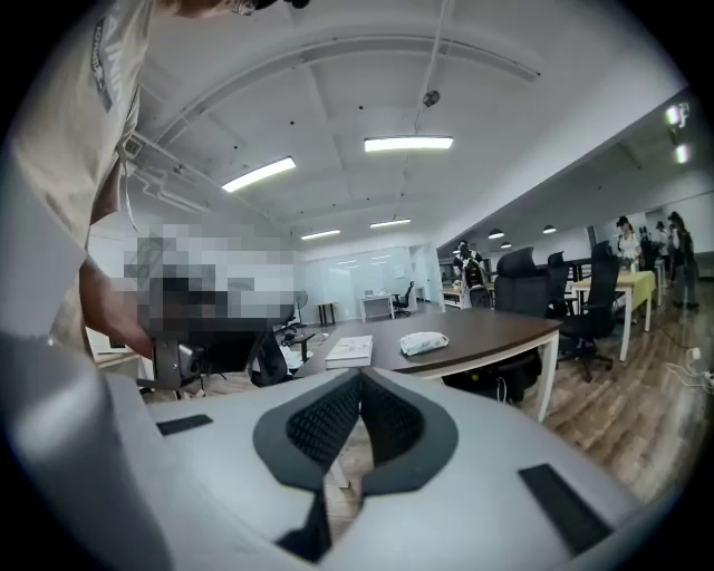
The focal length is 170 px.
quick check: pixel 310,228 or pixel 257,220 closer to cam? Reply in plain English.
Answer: Of pixel 310,228 and pixel 257,220, nearest the camera position is pixel 257,220.
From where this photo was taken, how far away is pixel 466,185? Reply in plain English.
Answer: Measured from the camera, pixel 466,185 is 3.14 m away.
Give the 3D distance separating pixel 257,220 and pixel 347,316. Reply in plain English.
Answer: A string stretched from pixel 257,220 to pixel 347,316 would measure 4.23 m.
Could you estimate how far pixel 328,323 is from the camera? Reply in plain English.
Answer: Relative to the camera, pixel 328,323 sits at a depth of 5.45 m.
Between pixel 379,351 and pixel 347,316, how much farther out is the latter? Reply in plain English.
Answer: The depth of pixel 347,316 exceeds that of pixel 379,351 by 5.06 m.
